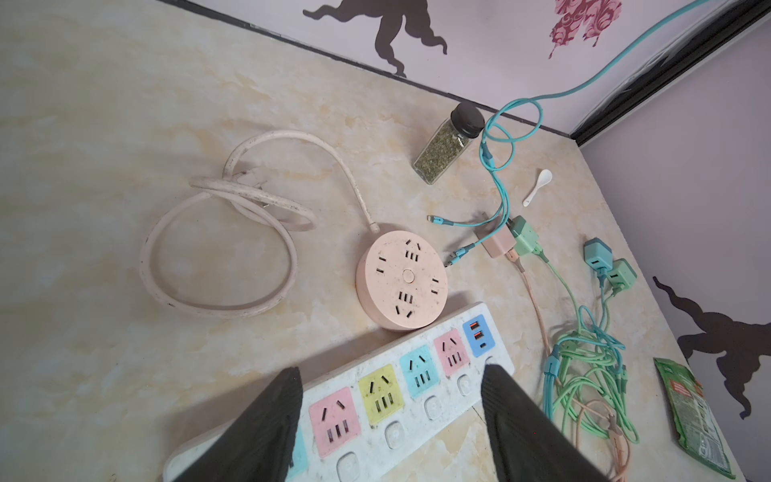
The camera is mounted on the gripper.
**By how much, and which way, is the strip off to the side of the gripper (mm)? Tell me briefly.**
42 millimetres right to line up with the strip.

**How far to go forward till I'm level with the strip (mm)? Tell me briefly.**
Roughly 88 millimetres ahead of the tips.

**To get my fingers lined up with the round pink socket, which way and how far do I move sideways (mm)? Tell me briefly.**
Around 16 millimetres right.

**Question for the scene: gripper goes 200 millimetres ahead in its facing direction — is the round pink socket still beyond it? (yes/no)**
No

